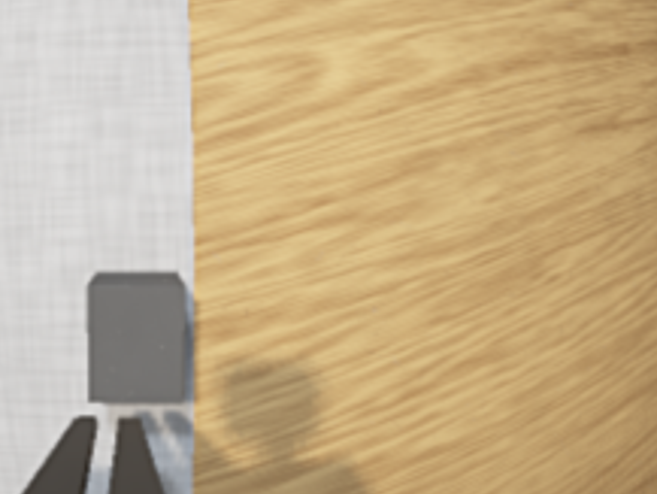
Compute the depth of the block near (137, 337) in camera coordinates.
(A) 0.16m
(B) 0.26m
(A) 0.16m

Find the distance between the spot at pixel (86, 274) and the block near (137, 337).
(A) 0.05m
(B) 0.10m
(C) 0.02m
(A) 0.05m

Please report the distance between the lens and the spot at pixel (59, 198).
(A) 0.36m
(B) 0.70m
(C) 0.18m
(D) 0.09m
(C) 0.18m

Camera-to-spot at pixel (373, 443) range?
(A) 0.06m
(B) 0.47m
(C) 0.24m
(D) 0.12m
(C) 0.24m

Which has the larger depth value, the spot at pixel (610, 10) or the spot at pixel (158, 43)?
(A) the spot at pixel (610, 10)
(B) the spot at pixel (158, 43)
(A) the spot at pixel (610, 10)

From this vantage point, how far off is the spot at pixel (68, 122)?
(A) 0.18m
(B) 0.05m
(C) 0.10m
(A) 0.18m

